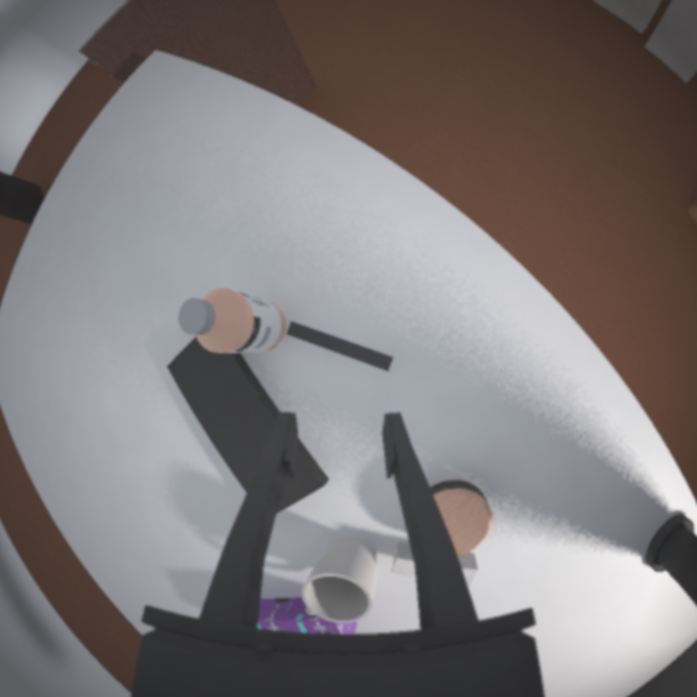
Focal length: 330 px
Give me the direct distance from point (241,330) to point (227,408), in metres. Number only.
0.127
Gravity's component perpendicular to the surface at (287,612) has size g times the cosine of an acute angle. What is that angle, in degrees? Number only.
89
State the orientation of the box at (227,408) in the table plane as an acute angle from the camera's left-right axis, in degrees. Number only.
53
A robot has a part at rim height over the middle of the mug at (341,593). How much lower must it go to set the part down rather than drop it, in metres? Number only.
0.077
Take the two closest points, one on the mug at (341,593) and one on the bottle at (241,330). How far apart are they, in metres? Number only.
0.236
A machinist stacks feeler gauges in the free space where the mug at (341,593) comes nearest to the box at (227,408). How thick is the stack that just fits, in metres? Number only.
0.068
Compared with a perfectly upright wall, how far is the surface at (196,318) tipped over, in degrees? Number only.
89
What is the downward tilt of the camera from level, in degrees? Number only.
79
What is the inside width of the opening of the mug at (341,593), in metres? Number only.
0.067
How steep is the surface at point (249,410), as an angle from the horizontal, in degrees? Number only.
0
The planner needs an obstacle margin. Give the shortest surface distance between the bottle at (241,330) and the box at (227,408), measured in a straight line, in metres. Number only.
0.012
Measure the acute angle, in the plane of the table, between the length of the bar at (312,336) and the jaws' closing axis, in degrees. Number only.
19
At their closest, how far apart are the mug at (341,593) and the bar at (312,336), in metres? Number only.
0.202
